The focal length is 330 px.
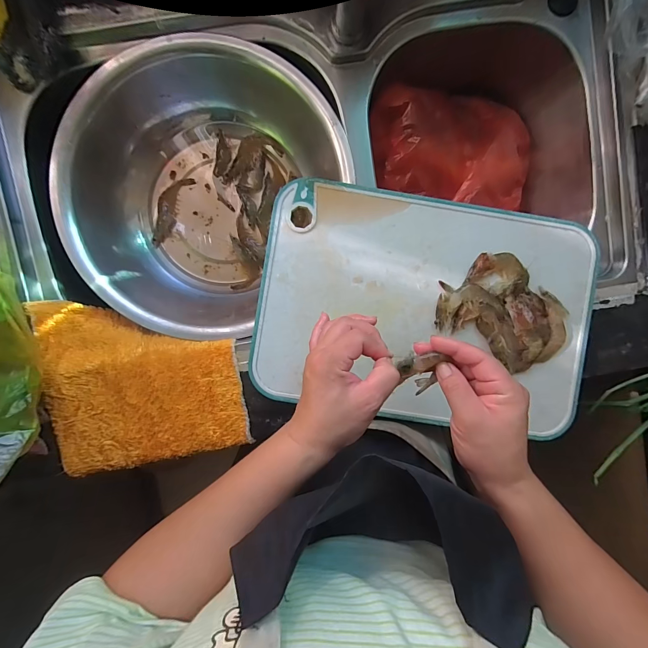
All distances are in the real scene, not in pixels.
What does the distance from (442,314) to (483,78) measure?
406 mm

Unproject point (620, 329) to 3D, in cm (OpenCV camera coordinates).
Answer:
(38.4, 0.7, 43.0)

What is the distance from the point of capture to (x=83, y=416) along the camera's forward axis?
40.8cm

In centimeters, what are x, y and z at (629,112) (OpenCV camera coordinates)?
(36.7, -25.5, 40.0)

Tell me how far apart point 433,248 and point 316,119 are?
216mm

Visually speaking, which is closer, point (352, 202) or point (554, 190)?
point (352, 202)

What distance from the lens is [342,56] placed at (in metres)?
0.402

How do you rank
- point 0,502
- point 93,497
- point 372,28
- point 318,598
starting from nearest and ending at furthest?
point 318,598, point 372,28, point 0,502, point 93,497

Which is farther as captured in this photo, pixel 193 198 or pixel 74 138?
pixel 193 198

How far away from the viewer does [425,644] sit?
16.6 cm

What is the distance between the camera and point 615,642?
0.247 metres

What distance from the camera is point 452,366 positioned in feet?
0.967

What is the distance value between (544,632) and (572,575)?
0.350 feet

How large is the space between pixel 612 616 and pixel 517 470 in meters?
0.123

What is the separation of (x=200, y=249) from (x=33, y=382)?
0.260 metres

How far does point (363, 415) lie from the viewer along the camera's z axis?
26.9 centimetres

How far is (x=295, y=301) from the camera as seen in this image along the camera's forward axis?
410 millimetres

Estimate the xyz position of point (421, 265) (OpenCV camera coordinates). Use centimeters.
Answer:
(12.2, -7.3, 41.4)

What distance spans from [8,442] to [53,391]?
0.091m

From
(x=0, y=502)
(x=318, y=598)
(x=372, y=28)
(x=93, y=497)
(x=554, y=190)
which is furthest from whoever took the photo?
(x=93, y=497)

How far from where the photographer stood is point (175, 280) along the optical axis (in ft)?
1.608

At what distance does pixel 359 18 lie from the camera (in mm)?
378

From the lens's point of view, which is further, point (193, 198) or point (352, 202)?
point (193, 198)
